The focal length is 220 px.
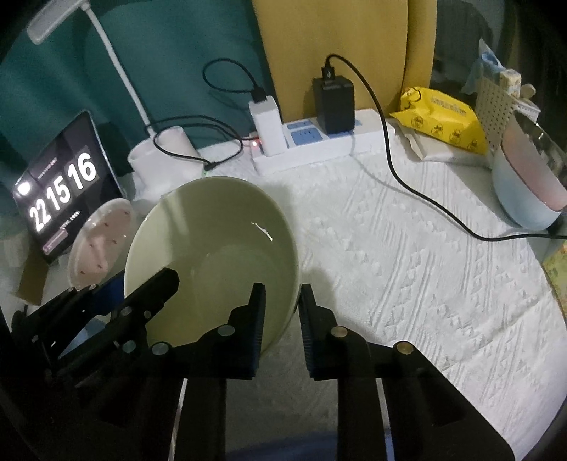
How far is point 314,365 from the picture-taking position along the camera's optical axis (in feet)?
0.210

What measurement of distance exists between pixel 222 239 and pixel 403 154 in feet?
0.780

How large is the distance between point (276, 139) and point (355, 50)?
158 mm

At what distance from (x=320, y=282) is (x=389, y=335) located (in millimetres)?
72

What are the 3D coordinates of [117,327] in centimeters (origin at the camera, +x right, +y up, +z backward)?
(-7.5, -4.4, -7.2)

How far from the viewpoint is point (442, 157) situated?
0.685ft

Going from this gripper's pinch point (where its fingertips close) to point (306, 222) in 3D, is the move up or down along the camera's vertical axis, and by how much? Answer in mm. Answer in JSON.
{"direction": "up", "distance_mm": 45}

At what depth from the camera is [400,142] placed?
0.247 meters

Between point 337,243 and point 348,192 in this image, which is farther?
point 348,192

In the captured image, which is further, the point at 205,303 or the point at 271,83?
the point at 271,83

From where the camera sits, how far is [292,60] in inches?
7.98

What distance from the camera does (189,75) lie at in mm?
211

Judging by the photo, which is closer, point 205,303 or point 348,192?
point 205,303

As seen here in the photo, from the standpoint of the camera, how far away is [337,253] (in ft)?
0.609

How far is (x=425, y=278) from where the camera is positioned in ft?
0.507

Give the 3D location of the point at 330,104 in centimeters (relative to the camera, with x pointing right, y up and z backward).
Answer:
(5.5, 14.1, -20.9)

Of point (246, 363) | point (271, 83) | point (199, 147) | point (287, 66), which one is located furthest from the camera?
point (199, 147)

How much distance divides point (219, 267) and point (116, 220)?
17.1 centimetres

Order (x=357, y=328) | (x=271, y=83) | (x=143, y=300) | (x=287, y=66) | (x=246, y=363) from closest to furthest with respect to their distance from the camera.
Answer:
(x=246, y=363) < (x=143, y=300) < (x=357, y=328) < (x=287, y=66) < (x=271, y=83)

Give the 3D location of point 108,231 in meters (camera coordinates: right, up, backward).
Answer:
(-0.225, 0.000, -0.221)

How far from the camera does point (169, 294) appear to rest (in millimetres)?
124

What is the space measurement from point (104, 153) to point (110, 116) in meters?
0.073

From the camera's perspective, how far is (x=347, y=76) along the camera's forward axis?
217 mm

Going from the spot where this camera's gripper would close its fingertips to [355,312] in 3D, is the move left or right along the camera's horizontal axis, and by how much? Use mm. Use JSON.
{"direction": "right", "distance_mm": 57}

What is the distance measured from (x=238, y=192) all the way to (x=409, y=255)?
15.2 cm

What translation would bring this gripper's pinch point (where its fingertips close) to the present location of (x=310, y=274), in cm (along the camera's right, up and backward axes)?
(2.4, 0.0, -5.1)

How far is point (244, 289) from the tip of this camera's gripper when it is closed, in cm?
4.1
